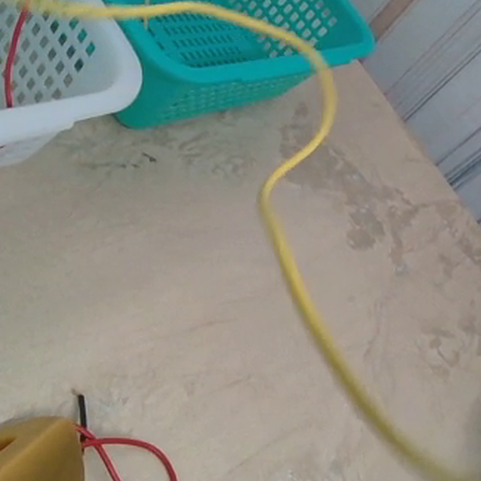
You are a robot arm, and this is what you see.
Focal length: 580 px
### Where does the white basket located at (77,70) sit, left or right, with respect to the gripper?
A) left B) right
A) left

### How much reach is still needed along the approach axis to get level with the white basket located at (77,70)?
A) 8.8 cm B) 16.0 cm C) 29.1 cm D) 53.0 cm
C) 29.1 cm

